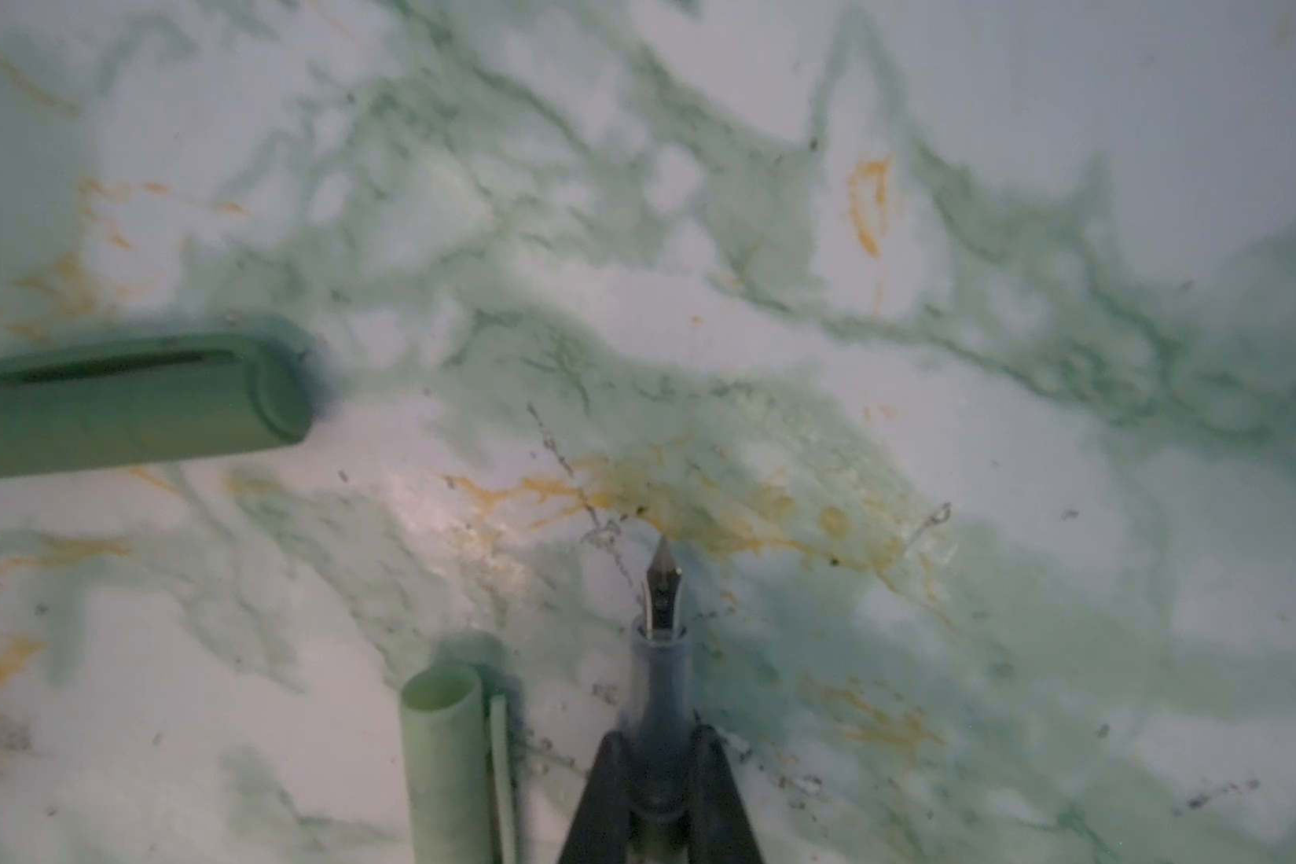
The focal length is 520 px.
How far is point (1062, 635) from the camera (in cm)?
8.9
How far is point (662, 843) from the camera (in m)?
0.084
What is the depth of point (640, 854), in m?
0.064
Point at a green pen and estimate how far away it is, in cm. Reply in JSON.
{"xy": [659, 677], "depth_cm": 8.2}
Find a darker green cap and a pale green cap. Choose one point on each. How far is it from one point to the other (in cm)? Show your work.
Darker green cap: pixel (97, 409), depth ≈ 7.6 cm
Pale green cap: pixel (457, 803), depth ≈ 8.9 cm
Difference across the image ≈ 7.7 cm
Depth difference = 8.9 - 7.6 = 1.3 cm
Straight-line distance = √(difference across the image² + depth difference²) = √(7.7² + 1.3²) = 7.8 cm
